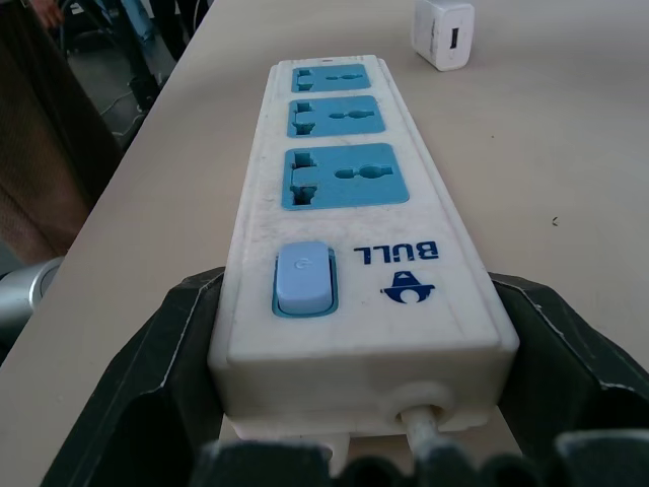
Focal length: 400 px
How wide does the switch measure?
1) 0.010 metres
2) 0.023 metres
Answer:
1)
Using depth, how far is the power strip at [361, 311] from the white charger at [442, 25]?
1) 0.222 metres
2) 0.339 metres
Answer:
1)
What's the depth of the switch in this frame?
1) 0.075 metres
2) 0.200 metres
3) 0.123 metres
4) 0.046 metres
Answer:
1)
